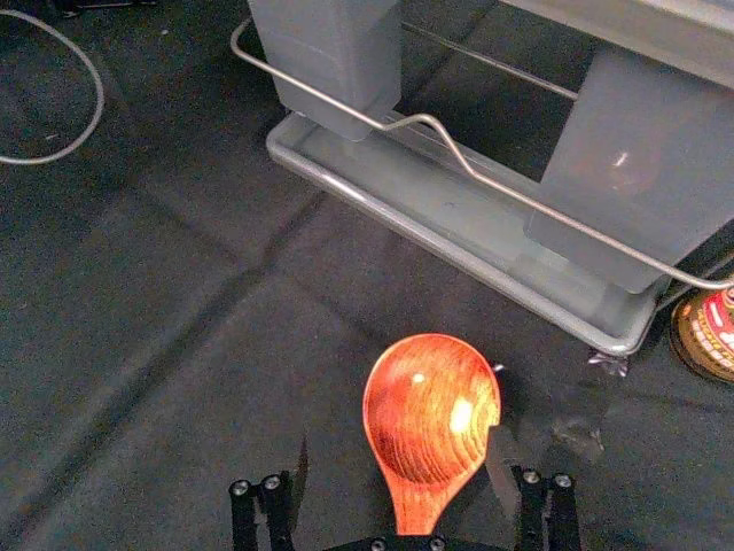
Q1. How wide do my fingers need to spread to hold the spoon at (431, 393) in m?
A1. Roughly 0.059 m.

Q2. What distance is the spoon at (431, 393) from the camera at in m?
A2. Roughly 0.209 m.

